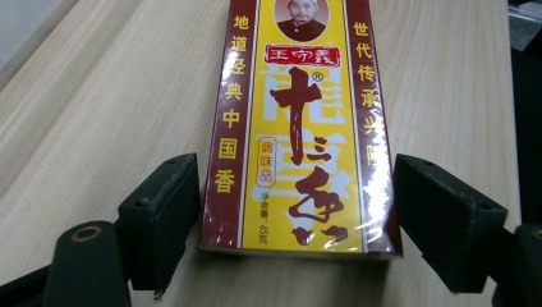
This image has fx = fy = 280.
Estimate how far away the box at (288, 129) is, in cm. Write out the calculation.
Actual span ≈ 5.4 cm
Edges: (214, 129), (385, 129)
Span in the image = 385 - 214 = 171 px
Depth = focal length × actual span / span in the image = 280 × 5.4 / 171 = 8.8 cm
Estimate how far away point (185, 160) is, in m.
0.081
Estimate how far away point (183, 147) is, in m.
0.115
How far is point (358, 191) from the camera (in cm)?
8.8
